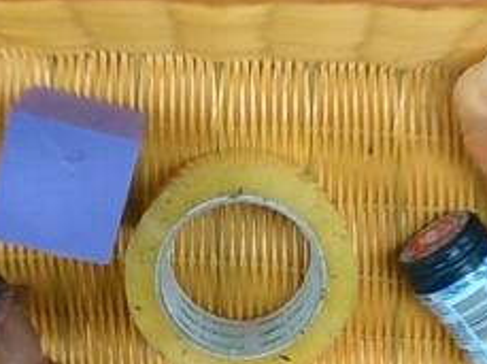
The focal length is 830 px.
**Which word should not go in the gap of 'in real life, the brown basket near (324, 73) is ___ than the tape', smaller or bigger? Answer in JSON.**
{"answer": "smaller"}

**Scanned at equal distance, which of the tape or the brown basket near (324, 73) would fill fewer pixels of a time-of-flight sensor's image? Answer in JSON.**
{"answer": "the tape"}

